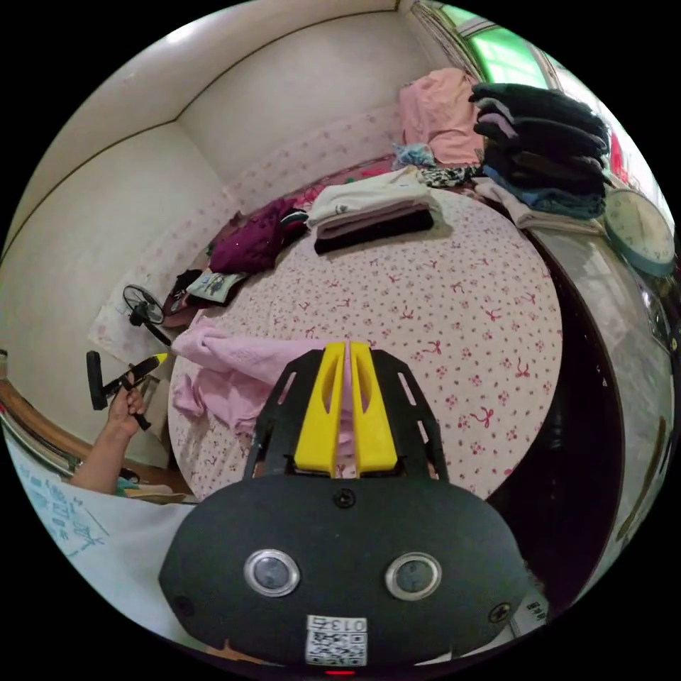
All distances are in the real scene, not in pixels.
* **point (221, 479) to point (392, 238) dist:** 75 centimetres
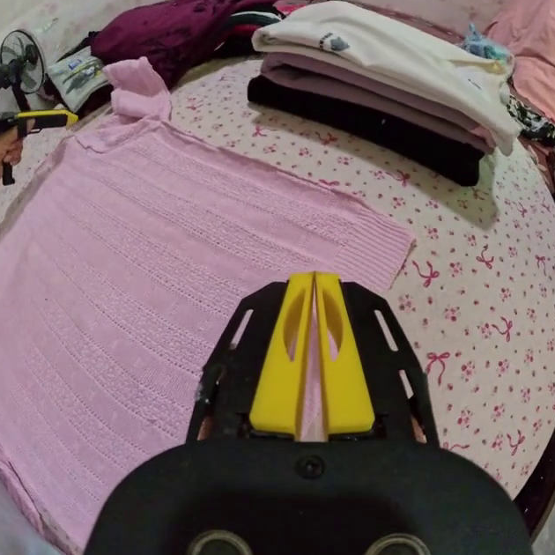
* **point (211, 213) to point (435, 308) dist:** 26 centimetres
